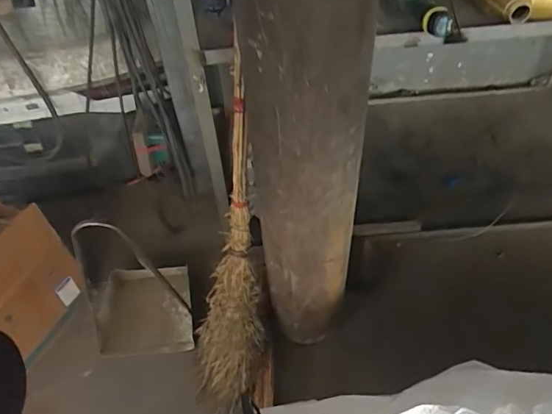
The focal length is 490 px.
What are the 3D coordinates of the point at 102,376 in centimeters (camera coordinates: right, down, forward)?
(-52.1, 51.0, 145.7)

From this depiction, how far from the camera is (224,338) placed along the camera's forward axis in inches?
53.35

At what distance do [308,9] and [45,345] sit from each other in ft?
4.317

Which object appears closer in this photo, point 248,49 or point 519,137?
point 248,49

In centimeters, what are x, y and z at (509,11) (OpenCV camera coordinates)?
(52.1, -43.6, 109.4)

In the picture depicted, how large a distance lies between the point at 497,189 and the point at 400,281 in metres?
0.506

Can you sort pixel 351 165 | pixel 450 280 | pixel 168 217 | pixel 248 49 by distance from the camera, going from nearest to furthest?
pixel 248 49 < pixel 351 165 < pixel 450 280 < pixel 168 217

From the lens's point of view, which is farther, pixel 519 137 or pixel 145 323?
pixel 519 137

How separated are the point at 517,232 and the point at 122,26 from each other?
1.389 metres

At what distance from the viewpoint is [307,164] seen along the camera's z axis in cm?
86.4

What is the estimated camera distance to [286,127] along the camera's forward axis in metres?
0.816

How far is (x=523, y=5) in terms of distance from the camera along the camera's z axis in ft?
3.522

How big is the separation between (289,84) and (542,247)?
1.217 metres

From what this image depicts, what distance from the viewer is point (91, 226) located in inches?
44.24

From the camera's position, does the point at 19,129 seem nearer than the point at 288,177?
No

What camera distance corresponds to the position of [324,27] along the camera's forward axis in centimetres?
66.2

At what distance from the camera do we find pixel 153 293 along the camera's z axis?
154.1cm

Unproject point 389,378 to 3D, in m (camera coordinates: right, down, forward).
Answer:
(0.383, 0.580, 1.655)

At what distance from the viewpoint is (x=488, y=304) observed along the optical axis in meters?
1.593

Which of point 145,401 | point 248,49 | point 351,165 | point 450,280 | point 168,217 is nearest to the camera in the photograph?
point 248,49

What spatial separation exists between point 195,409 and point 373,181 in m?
0.918

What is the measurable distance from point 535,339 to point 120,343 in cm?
130.0

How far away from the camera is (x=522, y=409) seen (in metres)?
0.890
